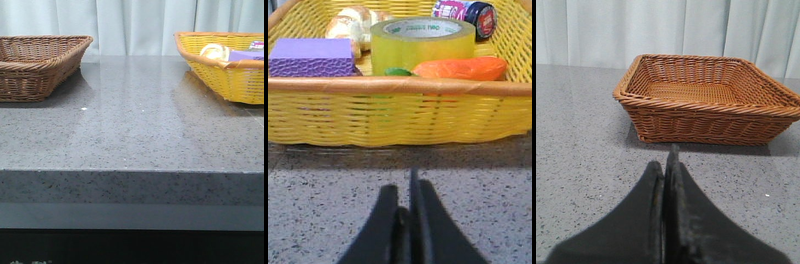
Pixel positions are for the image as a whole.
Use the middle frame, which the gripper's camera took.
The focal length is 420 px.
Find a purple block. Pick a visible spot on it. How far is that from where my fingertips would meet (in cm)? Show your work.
Where the fingertips would meet: at (410, 215), depth ~ 11.7 cm
Purple block: at (312, 57), depth ~ 30.5 cm
Ahead = object depth - fingertip depth = 30.5 - 11.7 = 18.8 cm
Right of the fingertips ~ -6.6 cm
Down from the fingertips ~ -6.3 cm
Straight-line distance = sqrt(ahead**2 + right**2 + down**2) = sqrt(18.8**2 + (-6.6)**2 + (-6.3)**2) = 20.9 cm
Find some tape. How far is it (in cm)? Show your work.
Location: (423, 44)
Opposite edges: (371, 49), (474, 31)
Size in the image = sqrt((474 - 371)**2 + (49 - 31)**2) = 105 px
Real size ~ 10.5 cm
Depth = focal length * real size / size in the image = 420 * 10.5 / 105 = 42.0 cm
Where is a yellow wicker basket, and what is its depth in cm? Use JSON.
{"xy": [384, 110], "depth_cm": 27.9}
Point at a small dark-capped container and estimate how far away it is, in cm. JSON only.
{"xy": [468, 13], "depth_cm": 53.4}
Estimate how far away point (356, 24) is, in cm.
50.5
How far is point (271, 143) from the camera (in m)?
0.340
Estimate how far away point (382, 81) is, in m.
0.260
